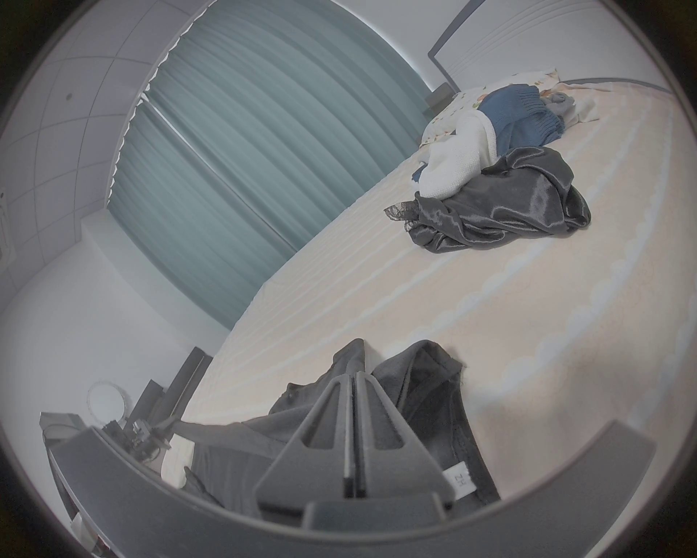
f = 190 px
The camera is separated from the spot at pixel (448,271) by 20 cm.
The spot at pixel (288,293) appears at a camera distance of 65 cm.
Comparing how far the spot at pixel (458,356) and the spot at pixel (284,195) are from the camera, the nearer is the spot at pixel (458,356).
